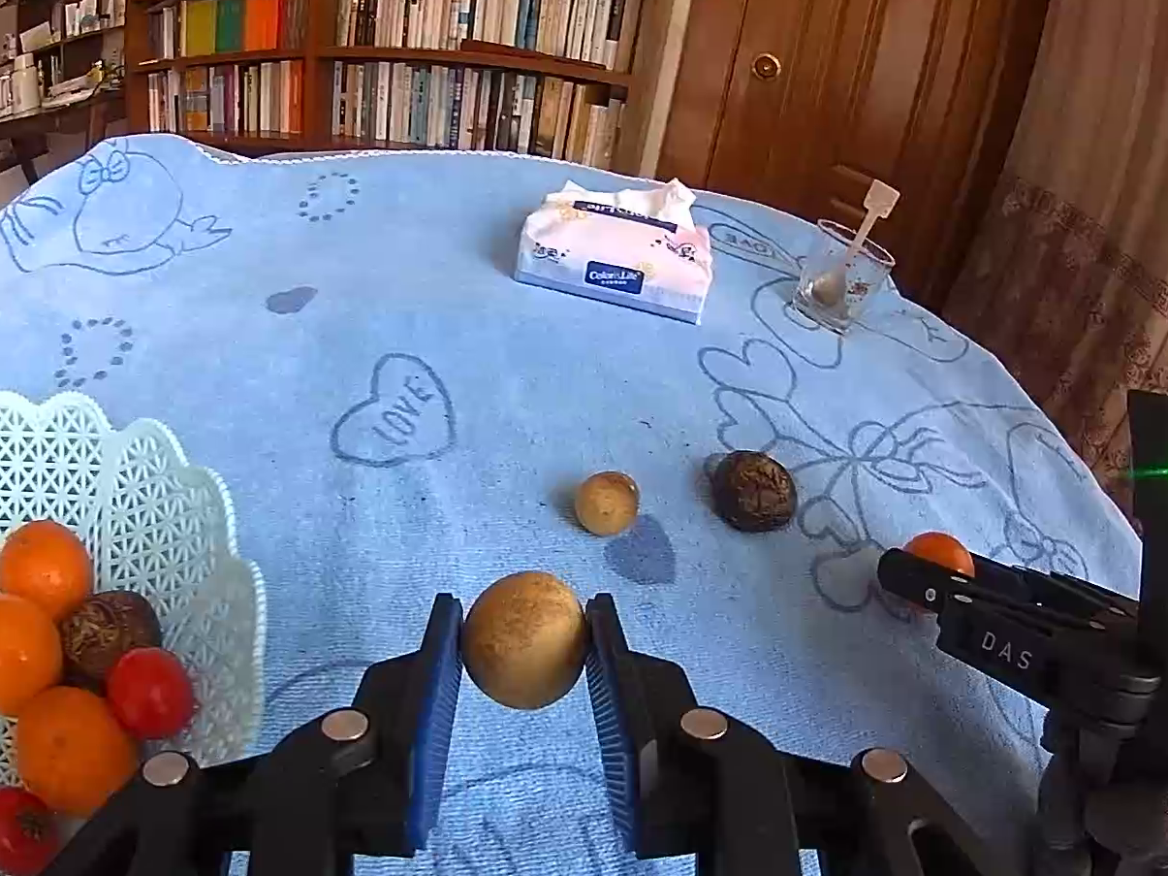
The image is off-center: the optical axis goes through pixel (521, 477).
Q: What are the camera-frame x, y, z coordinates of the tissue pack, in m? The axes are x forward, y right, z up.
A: (0.365, 0.064, 0.127)
